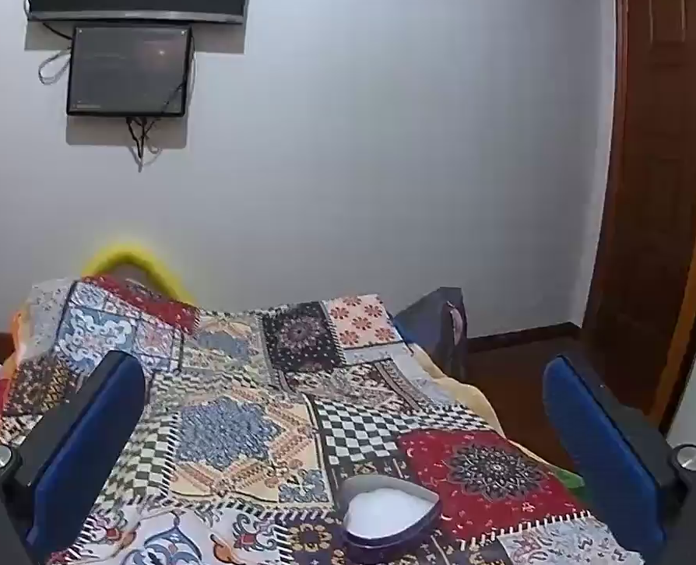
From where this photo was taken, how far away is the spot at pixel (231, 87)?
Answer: ~143.9 cm.
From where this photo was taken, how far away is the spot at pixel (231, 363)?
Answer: ~77.8 cm.
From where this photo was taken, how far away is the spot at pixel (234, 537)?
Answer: ~38.2 cm.
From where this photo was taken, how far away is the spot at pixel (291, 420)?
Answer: ~57.0 cm.
